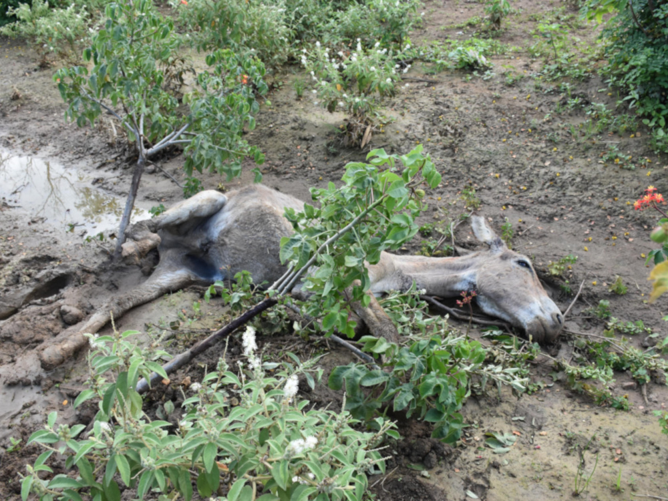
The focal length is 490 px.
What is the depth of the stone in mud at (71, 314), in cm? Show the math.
Edge pixels: (60, 314), (83, 315)
True span ≈ 20.1 cm
Apparent span = sqrt((83 - 60)^2 + (315 - 314)^2) = 23 px
Depth = focal length * true span / apparent span = 490 * 20.1 / 23 = 428.2 cm
